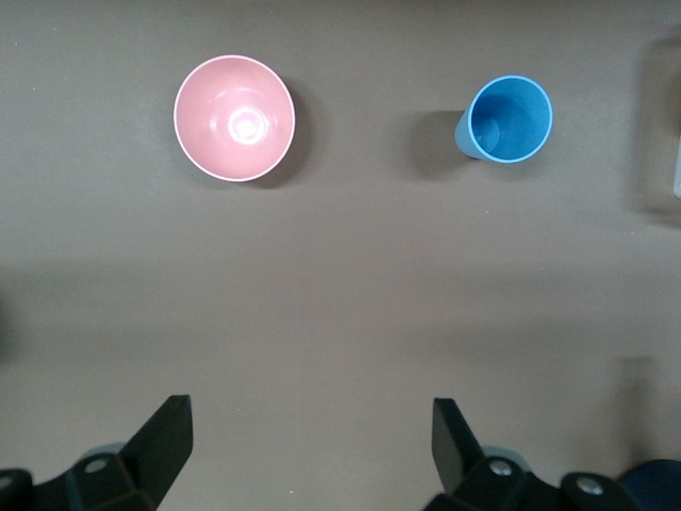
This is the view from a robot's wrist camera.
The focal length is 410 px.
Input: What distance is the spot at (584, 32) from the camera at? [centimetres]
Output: Approx. 48.6 cm
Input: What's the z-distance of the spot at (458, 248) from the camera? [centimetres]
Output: Approx. 52.8 cm
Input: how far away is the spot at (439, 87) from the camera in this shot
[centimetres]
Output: Approx. 49.9 cm
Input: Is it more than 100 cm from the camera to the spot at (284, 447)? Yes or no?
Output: No
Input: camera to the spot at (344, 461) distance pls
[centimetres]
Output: Approx. 57.6 cm
